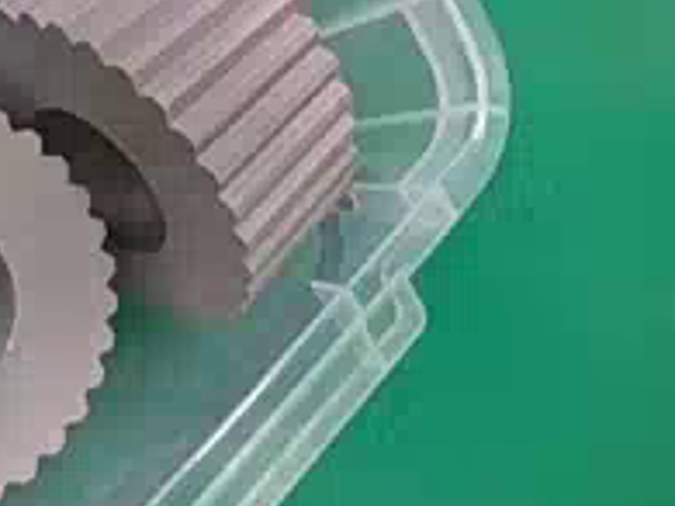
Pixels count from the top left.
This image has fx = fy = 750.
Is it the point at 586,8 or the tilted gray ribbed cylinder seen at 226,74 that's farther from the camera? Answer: the point at 586,8
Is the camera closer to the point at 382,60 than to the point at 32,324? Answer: no
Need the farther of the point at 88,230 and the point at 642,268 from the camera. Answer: the point at 642,268
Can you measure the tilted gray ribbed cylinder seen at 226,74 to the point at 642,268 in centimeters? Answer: 43.4 centimetres
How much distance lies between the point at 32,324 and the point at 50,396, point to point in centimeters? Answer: 1.9 centimetres
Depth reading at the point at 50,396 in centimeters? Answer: 18.3 centimetres
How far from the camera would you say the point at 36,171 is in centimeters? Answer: 17.7 centimetres
